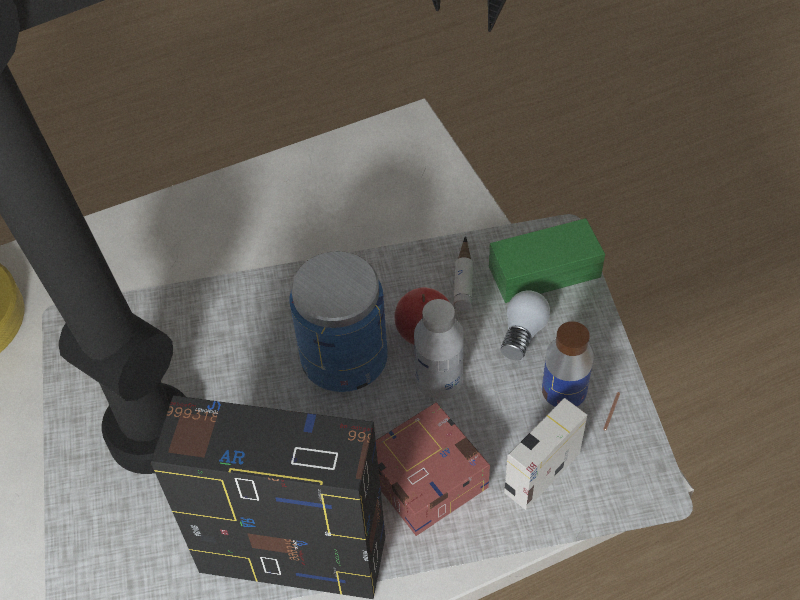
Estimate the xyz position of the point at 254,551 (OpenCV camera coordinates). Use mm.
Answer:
(-124, 215, 964)

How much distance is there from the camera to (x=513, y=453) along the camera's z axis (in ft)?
3.295

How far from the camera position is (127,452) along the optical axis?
1065mm

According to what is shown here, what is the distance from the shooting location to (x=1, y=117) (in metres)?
0.715

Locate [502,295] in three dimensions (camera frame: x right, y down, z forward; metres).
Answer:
(0.109, -0.005, 1.199)

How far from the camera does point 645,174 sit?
6.948 ft

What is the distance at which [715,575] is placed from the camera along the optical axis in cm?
164.7

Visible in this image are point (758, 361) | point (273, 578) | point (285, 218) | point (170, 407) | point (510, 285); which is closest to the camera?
point (170, 407)

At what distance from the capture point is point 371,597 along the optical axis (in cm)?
100.4

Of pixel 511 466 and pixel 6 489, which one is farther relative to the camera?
pixel 6 489

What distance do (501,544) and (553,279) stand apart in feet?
0.978

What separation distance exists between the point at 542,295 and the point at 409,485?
0.944 feet

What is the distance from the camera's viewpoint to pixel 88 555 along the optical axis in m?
1.042

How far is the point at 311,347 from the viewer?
1.081m

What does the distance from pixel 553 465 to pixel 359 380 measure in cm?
21.2

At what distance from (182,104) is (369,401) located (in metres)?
1.309

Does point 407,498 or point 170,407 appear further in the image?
point 407,498
